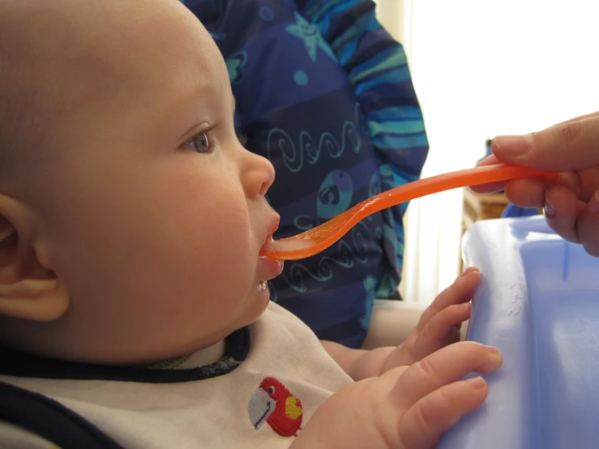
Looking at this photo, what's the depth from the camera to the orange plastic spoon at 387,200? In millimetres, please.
328 millimetres.
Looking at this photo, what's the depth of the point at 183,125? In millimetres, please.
283 millimetres.
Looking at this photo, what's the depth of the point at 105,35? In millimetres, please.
273 millimetres.
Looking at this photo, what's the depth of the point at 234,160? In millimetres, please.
304 millimetres.
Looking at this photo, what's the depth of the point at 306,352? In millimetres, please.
371 millimetres.
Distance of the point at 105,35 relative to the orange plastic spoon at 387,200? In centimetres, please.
Straight line: 12.5 centimetres.
